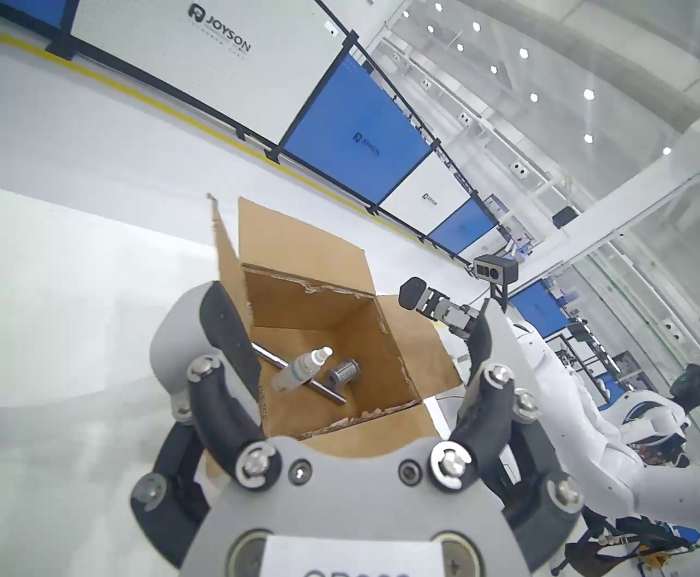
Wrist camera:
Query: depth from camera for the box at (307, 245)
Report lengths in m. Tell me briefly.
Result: Seen from the camera, the box at (307, 245) lies at a depth of 0.48 m.
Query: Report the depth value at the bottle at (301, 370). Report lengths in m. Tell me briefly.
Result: The z-distance from the camera to the bottle at (301, 370) is 0.41 m.
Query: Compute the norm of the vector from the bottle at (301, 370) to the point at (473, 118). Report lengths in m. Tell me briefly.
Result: The distance of the bottle at (301, 370) from the point at (473, 118) is about 7.30 m.
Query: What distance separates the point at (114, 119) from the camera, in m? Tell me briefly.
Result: The point at (114, 119) lies at roughly 1.34 m from the camera.
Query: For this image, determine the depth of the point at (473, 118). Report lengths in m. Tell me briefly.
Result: The point at (473, 118) sits 5.82 m from the camera.
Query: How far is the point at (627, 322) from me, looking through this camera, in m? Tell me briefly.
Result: The point at (627, 322) lies at roughly 5.08 m from the camera.
